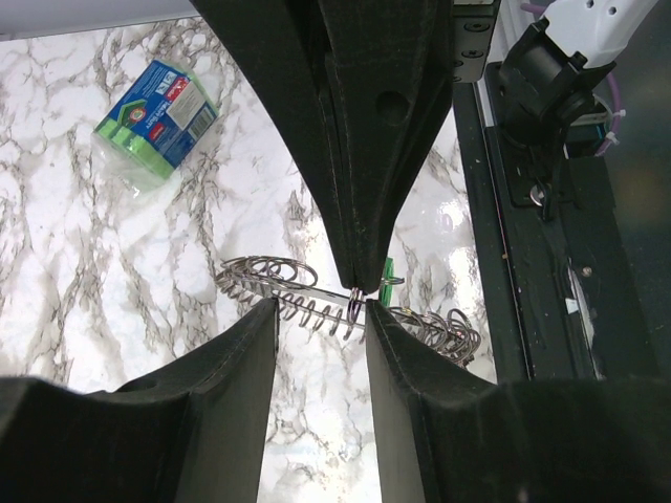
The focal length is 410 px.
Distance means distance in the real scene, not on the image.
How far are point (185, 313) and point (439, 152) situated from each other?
1.187 ft

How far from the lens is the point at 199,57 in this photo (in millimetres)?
578

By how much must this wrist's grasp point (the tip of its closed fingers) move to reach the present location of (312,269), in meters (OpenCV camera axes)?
(-0.023, -0.003, 0.328)

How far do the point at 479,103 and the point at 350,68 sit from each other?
0.498 meters

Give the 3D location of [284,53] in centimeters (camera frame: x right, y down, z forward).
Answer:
(-1.1, -4.3, 8.7)

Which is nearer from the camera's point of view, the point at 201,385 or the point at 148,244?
the point at 201,385

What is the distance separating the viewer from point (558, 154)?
47.3 centimetres

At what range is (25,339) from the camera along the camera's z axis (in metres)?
0.486

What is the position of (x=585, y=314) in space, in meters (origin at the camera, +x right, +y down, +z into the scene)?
(0.265, 0.063, 0.436)

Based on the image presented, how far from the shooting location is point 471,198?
19.50 inches

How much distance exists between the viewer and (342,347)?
451mm

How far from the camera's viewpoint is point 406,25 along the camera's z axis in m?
0.075

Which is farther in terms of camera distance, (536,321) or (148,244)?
(148,244)

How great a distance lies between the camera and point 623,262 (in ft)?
1.469

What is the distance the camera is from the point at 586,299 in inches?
17.33

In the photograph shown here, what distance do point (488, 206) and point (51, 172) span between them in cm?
57.0

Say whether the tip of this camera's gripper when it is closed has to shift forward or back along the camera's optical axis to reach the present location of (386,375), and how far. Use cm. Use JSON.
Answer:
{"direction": "back", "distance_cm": 6.3}

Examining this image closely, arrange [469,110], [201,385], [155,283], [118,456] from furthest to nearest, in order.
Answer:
[469,110]
[155,283]
[201,385]
[118,456]

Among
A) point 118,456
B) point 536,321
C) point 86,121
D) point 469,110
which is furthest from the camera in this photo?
point 86,121

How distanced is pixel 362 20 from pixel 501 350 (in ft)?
1.397

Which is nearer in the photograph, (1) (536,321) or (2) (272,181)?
(1) (536,321)

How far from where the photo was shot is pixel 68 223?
1.717 feet

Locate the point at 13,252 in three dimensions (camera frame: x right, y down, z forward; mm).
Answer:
(-416, -6, 519)

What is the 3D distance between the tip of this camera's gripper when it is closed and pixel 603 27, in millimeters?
348

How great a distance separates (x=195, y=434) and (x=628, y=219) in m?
0.535

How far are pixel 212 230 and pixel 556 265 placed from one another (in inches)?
15.84

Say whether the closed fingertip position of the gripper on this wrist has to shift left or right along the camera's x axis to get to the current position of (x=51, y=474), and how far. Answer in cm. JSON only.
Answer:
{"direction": "left", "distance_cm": 2.0}
